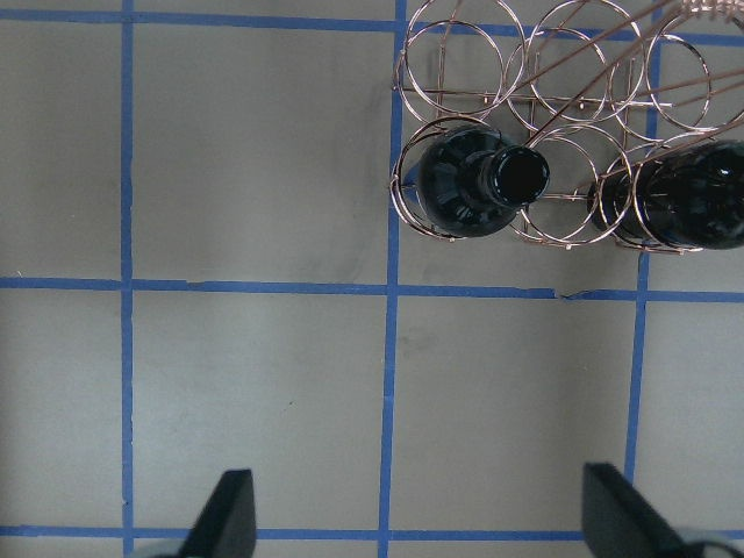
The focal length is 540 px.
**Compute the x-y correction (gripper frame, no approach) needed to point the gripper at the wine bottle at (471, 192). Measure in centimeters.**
4.0 centimeters right, 9.3 centimeters up

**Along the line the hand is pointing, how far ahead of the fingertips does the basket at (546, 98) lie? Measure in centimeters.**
35.1 centimeters

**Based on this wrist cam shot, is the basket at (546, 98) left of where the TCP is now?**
No

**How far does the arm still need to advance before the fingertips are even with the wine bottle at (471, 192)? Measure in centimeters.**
13.8 centimeters

